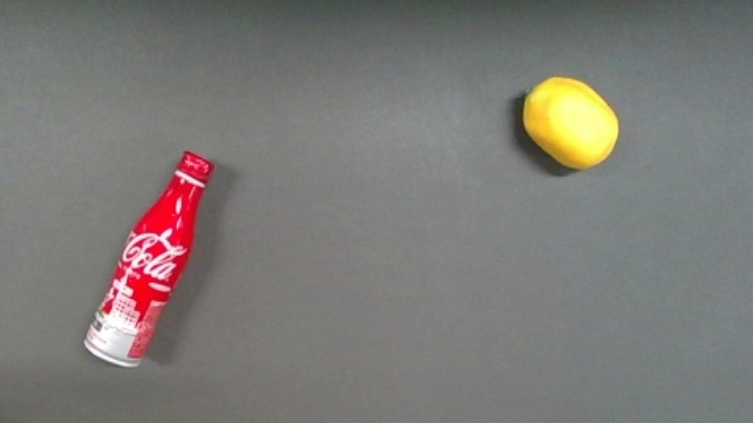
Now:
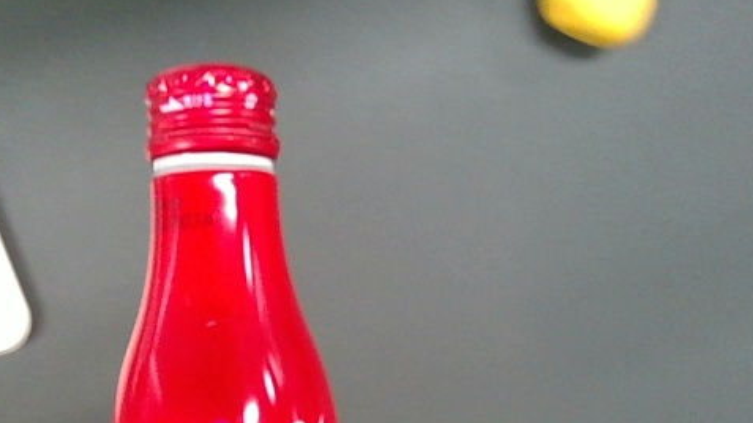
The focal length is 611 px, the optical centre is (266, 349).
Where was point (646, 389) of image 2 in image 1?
out of view
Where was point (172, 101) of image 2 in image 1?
moved
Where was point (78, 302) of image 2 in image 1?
[13, 248]
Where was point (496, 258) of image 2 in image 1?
[425, 334]
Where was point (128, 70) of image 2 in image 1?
[132, 48]
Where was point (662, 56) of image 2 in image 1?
[622, 195]
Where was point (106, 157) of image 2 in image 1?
[86, 120]
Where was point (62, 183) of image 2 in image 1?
[36, 131]
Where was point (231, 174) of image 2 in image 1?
moved
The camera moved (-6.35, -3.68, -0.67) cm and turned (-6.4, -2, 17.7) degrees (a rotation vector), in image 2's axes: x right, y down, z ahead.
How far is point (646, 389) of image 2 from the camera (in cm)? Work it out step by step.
Same point in image 1: out of view, so can't triangulate
Estimated depth ≈ 59.1 cm
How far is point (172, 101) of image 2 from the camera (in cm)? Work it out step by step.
Same point in image 1: it moved, so can't triangulate
Estimated depth ≈ 10.9 cm
